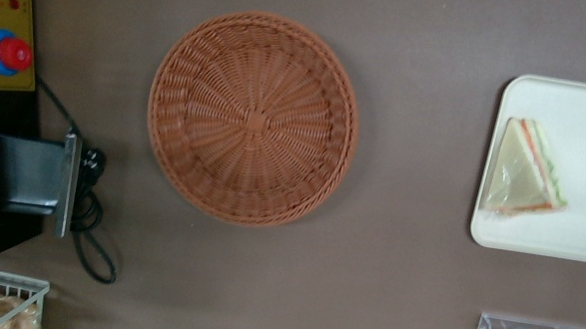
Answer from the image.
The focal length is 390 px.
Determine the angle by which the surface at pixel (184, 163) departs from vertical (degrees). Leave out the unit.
34
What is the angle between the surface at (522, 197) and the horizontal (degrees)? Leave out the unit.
85
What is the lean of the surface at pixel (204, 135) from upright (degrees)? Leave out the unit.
89
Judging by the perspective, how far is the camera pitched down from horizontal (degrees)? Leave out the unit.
78
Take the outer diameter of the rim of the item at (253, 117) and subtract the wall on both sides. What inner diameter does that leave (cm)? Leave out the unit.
27.5
